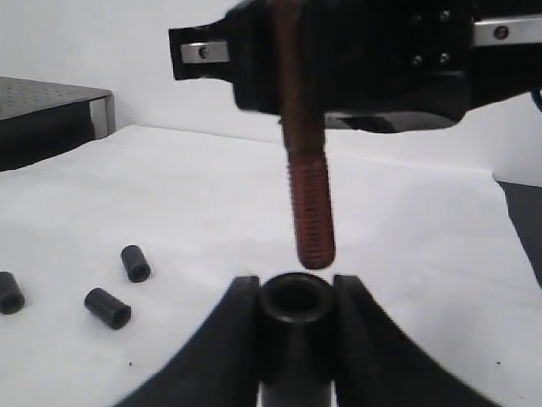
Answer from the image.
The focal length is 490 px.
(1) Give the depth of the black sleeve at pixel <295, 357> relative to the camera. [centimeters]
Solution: Approximately 10.3 centimeters.
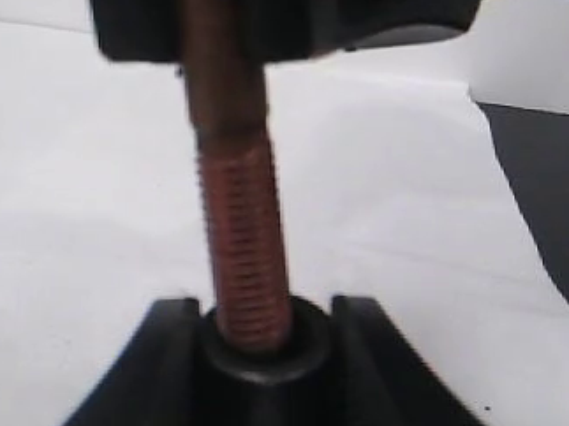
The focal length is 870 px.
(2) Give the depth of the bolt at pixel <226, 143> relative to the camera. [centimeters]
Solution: Approximately 9.3 centimeters.
